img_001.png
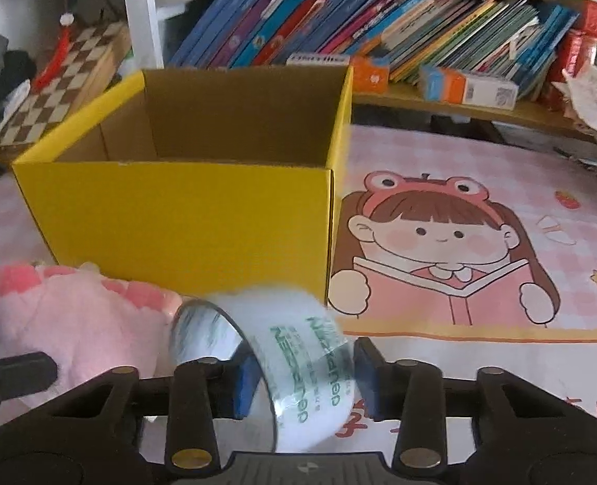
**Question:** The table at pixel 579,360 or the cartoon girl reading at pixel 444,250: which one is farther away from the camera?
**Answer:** Farther: the cartoon girl reading

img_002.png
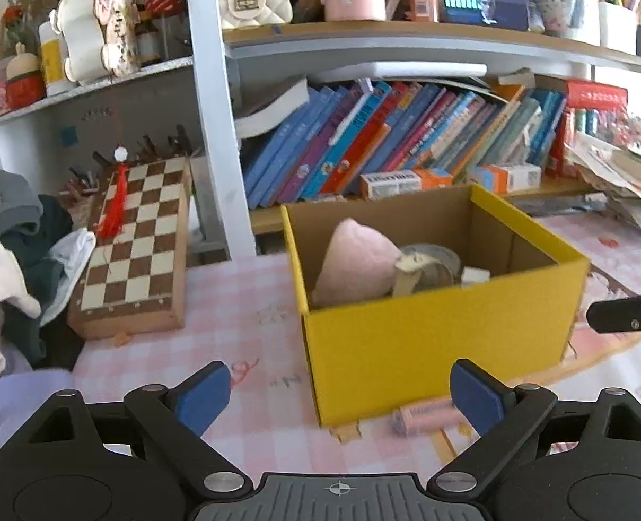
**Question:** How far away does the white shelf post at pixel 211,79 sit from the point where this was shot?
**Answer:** It's about 467 millimetres away.

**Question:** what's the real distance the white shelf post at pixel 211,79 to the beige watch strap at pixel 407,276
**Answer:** ~356 millimetres

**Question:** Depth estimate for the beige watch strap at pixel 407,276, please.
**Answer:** 347 millimetres.

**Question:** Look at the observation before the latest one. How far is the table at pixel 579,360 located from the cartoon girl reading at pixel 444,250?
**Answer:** They're about 152 millimetres apart.

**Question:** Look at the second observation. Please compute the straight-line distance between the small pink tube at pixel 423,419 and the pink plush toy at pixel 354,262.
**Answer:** Close to 158 millimetres.

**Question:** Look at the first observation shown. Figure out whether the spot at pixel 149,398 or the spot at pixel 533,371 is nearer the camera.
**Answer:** Closer: the spot at pixel 149,398

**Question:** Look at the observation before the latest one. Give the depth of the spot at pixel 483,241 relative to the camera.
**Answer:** Roughly 332 millimetres.

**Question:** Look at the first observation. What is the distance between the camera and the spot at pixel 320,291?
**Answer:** It's roughly 262 millimetres from the lens.

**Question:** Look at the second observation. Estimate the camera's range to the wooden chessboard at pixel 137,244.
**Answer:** I'd say 465 millimetres.

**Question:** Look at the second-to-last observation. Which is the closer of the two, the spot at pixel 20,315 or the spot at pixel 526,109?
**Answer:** The spot at pixel 20,315 is the nearer one.

